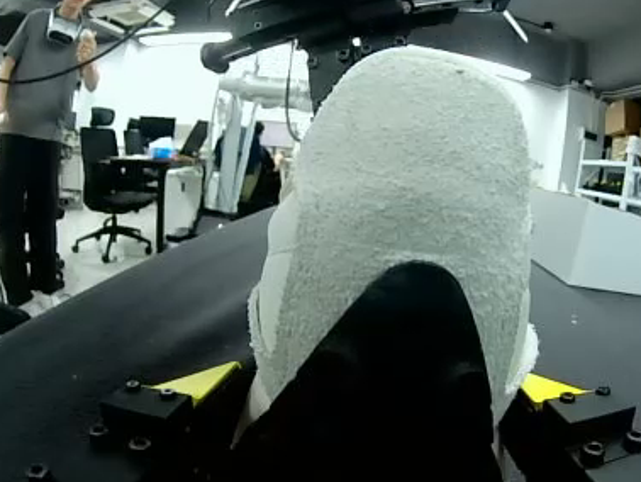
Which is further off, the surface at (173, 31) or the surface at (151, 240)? The surface at (173, 31) lies farther out.
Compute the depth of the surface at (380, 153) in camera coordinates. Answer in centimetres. I'd say 7.2 cm.
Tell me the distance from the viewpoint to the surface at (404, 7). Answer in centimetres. I'd estimate 12.6 cm.
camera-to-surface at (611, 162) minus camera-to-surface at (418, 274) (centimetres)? by 311.1 cm
